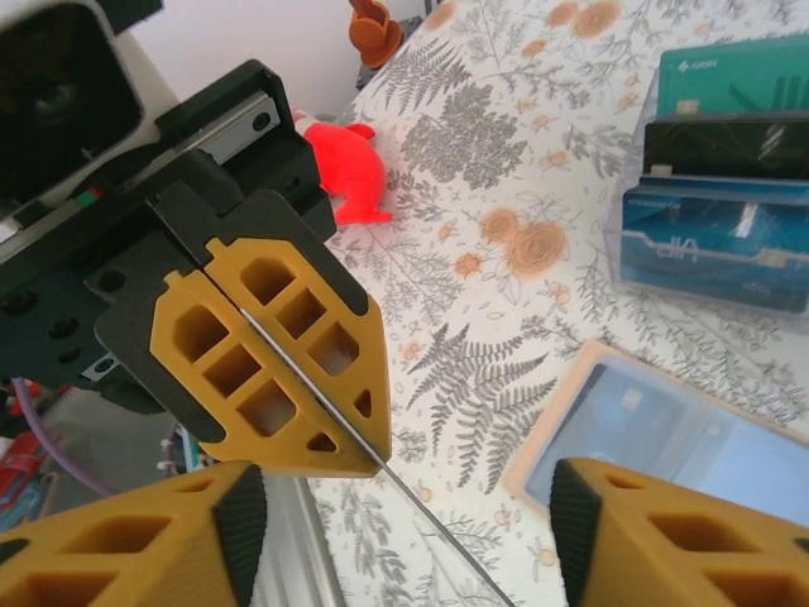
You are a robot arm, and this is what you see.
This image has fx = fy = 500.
**Destination is the red toy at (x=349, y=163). Moving the teal credit card there: closer to the camera or farther from the camera?**
farther

**Taking the teal credit card as the reference point, is the red toy to the right or to the left in the picture?**
left

**which way vertically in the image should the gripper go to back away from the teal credit card, down or up?**
down

